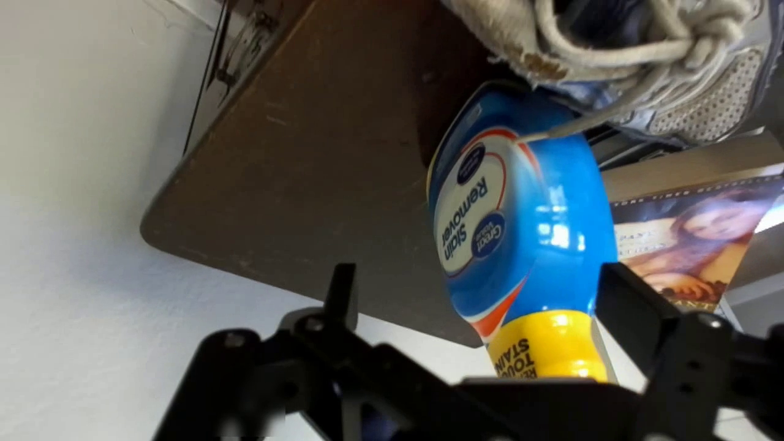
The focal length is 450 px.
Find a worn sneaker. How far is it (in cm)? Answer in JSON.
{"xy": [643, 67], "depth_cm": 16.4}
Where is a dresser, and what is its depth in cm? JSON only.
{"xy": [293, 190], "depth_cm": 35.4}
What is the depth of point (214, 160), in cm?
31.9
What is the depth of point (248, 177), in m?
0.338
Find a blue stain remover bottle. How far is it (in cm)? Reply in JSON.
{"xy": [532, 227], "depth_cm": 21.5}
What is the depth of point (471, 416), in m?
0.075
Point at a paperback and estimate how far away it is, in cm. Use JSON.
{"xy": [704, 239], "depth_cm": 35.0}
